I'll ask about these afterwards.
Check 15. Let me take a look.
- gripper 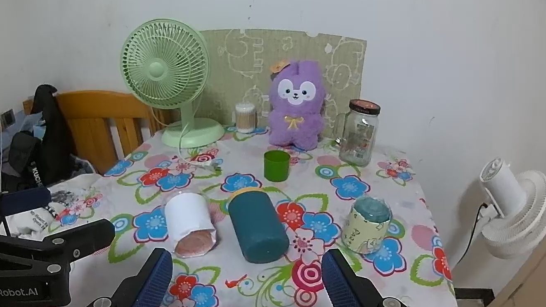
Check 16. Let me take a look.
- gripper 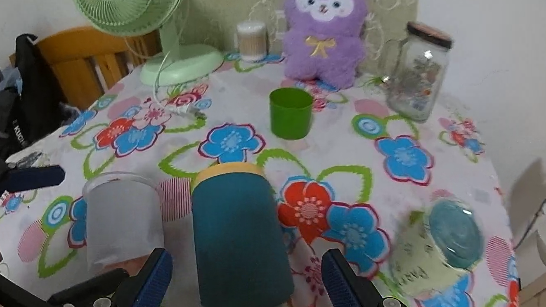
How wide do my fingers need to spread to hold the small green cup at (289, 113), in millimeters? 49
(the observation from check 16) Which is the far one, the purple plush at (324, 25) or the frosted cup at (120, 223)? purple plush
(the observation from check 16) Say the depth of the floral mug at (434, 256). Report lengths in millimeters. 130
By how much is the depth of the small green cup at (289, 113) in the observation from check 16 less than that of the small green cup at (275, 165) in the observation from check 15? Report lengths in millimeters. 207
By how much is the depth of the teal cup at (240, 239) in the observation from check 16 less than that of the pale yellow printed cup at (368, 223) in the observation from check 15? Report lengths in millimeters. 145
